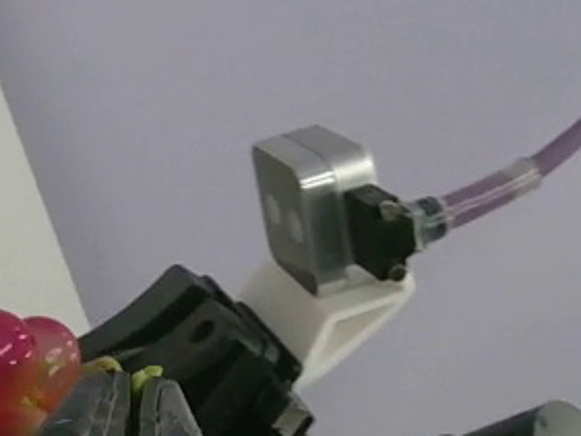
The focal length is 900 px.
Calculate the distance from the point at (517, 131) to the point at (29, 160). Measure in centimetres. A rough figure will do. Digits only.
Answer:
47
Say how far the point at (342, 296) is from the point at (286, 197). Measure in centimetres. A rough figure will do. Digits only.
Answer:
3
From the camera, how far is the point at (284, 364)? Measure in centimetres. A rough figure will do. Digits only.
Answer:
25
